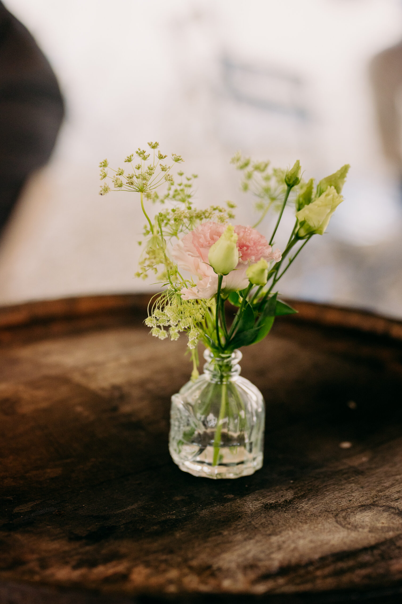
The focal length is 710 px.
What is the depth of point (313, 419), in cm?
73.7
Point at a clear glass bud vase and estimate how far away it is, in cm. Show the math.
Location: (218, 422)
Opposite edges: (214, 478), (223, 354)
Span in the image = sqrt((223 - 214)**2 + (478 - 354)**2) = 124 px
Physical span ~ 10.6 cm
Distance from the camera = focal length * physical span / span in the image = 710 * 10.6 / 124 = 60.7 cm
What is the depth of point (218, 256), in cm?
51.6
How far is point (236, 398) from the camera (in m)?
0.61
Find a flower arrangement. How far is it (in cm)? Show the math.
Location: (215, 280)
Opposite edges: (213, 476), (237, 154)
Span in the image = sqrt((237 - 213)**2 + (476 - 154)**2) = 323 px
Physical span ~ 26.7 cm
Distance from the camera = focal length * physical span / span in the image = 710 * 26.7 / 323 = 58.7 cm
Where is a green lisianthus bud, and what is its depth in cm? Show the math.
Location: (317, 214)
Opposite edges: (298, 237), (336, 192)
Span in the image = sqrt((336 - 298)**2 + (237 - 192)**2) = 59 px
Physical span ~ 4.6 cm
Distance from the camera = focal length * physical span / span in the image = 710 * 4.6 / 59 = 55.4 cm
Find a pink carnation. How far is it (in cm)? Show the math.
Location: (205, 273)
Opposite edges: (179, 267), (278, 250)
Span in the image = sqrt((278 - 179)**2 + (267 - 250)**2) = 100 px
Physical span ~ 7.7 cm
Distance from the camera = focal length * physical span / span in the image = 710 * 7.7 / 100 = 54.7 cm
